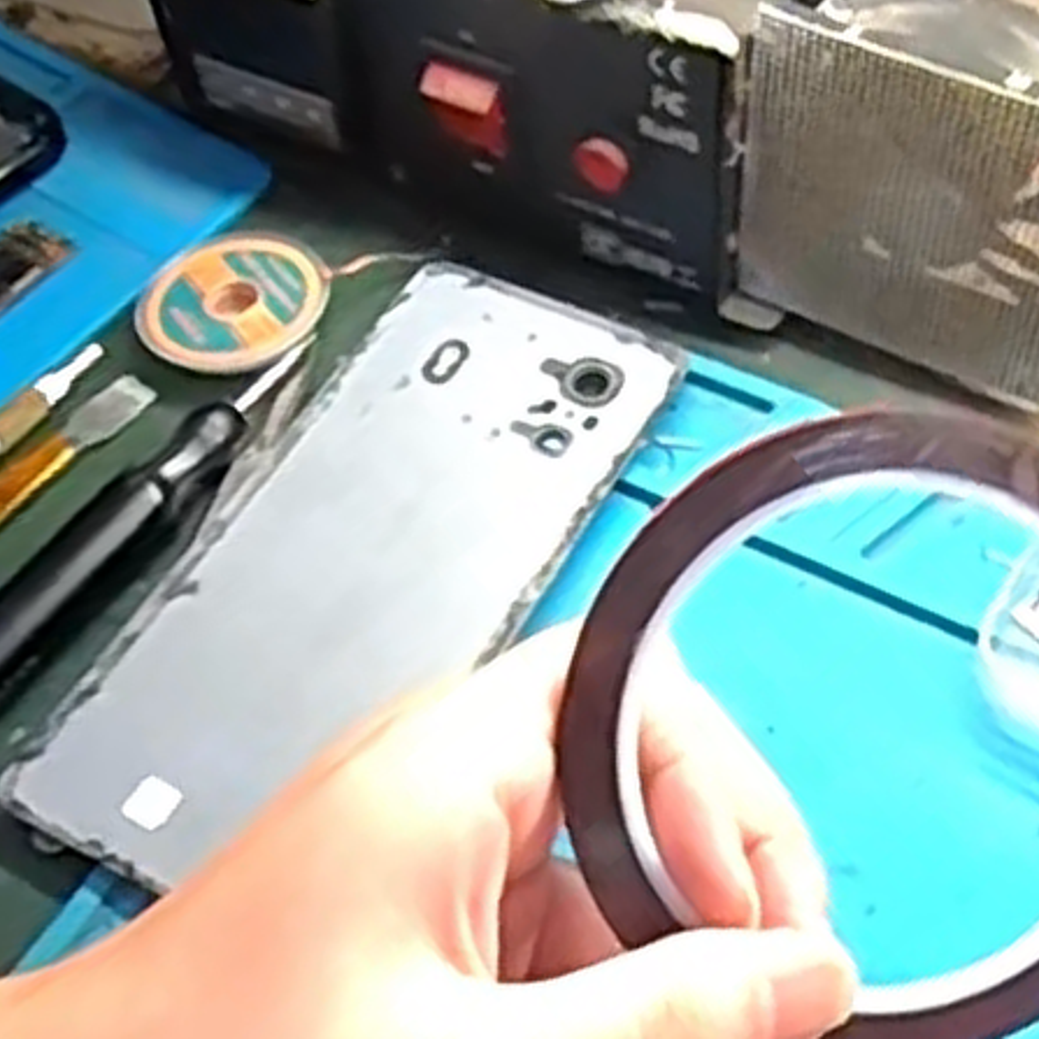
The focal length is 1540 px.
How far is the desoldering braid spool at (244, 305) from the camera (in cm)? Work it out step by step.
Edges: (135, 305), (327, 304)
Real size ≈ 4.7 cm
Size in pixels = √((327 - 135)² + (305 - 304)²) = 192 px
Distance from the camera = focal length · real size / size in pixels = 1540 · 4.7 / 192 = 37.7 cm
